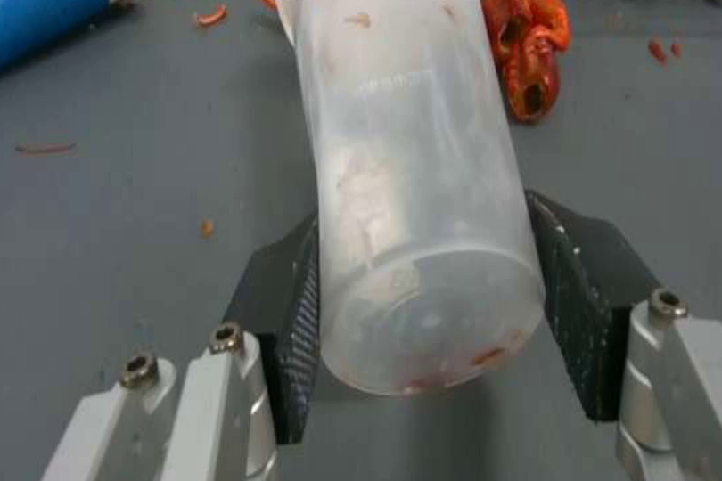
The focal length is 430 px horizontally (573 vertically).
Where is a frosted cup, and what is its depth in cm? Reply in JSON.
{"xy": [432, 288], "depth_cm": 9.3}
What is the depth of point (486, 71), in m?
0.117
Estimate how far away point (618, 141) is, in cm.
20.0
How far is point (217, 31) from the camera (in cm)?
24.4
